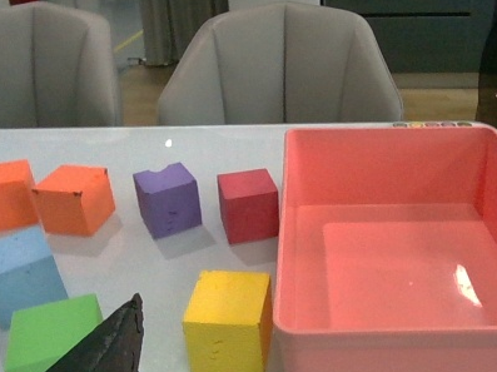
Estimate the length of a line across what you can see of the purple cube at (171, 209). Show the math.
Real size: about 7.5 cm
Endpoints: (161, 170), (177, 232)
Size in pixels = sqrt((177 - 161)^2 + (232 - 170)^2) = 64 px
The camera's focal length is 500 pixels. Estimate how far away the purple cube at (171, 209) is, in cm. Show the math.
Distance = focal length * real size / size in pixels = 500 * 7.5 / 64 = 58.6 cm
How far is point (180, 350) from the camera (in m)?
0.435
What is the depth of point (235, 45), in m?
1.048
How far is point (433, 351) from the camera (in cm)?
31.4
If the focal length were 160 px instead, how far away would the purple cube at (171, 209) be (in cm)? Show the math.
Distance = focal length * real size / size in pixels = 160 * 7.5 / 64 = 18.8 cm
